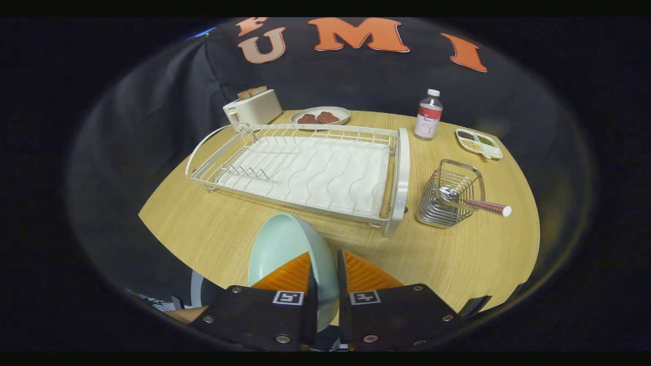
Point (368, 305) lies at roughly 6.1 centimeters from the camera.
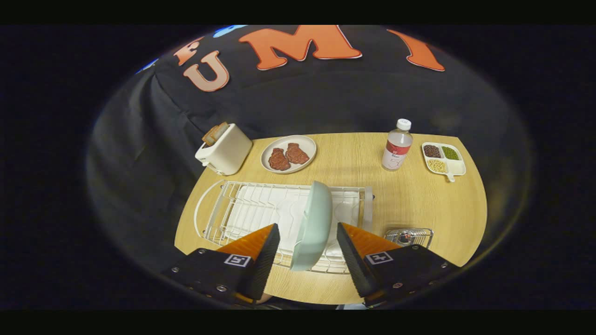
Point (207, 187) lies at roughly 56.7 centimeters from the camera.
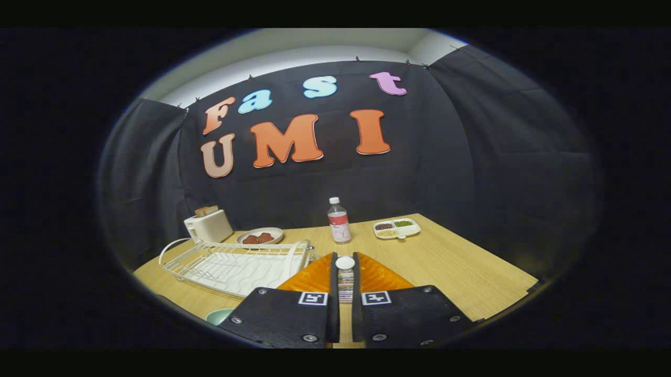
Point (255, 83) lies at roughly 67.3 centimeters from the camera.
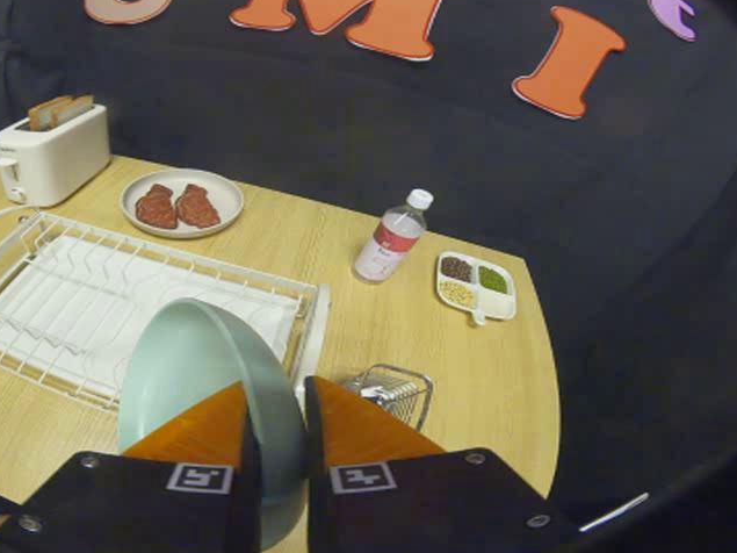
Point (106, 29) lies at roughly 42.5 centimeters from the camera.
